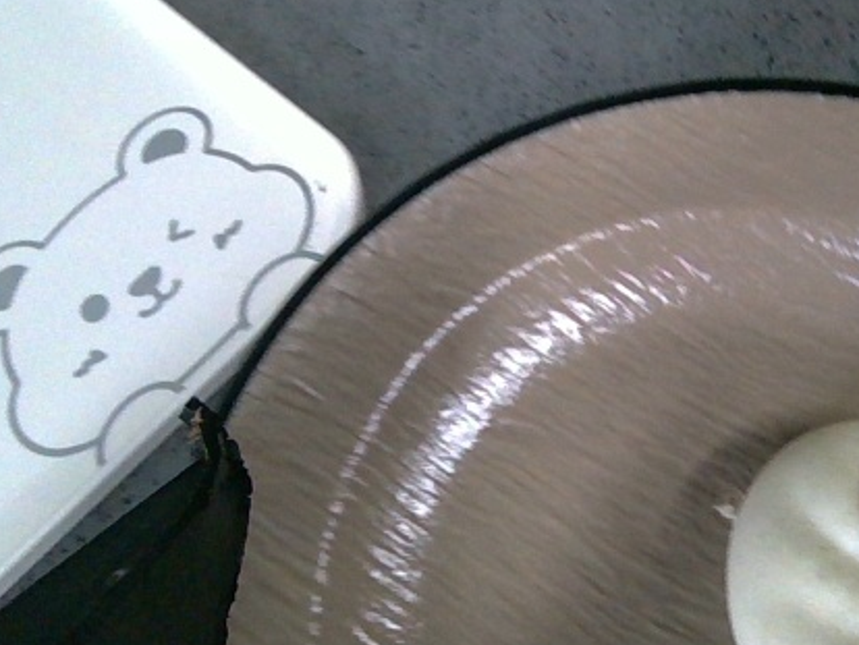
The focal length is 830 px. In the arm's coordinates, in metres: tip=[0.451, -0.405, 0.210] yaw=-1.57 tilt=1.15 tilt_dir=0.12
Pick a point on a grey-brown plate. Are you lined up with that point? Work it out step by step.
Grey-brown plate: pixel (505, 422)
Spot straight below the gripper: (648, 632)
Error right in the image ≈ -0.028 m
Error up in the image ≈ 0.044 m
Image right, in the arm's axes = (cos(yaw), sin(yaw)) = (cos(-1.57), sin(-1.57)) = (0.001, -1.000)
Image up, in the arm's axes = (-sin(yaw), cos(yaw)) = (1.000, 0.001)
Move = error right * image right + error up * image up = -0.028 * (0.001, -1.000) + 0.044 * (1.000, 0.001) = (0.044, 0.028) m
Target = tip + move = (0.451, -0.405) + (0.044, 0.028) = (0.495, -0.377) m
Length of the move = sqrt(0.044^2 + 0.028^2) = 0.052 m
Lined up (within 0.02 m)? 0.052 >= 0.02, so no
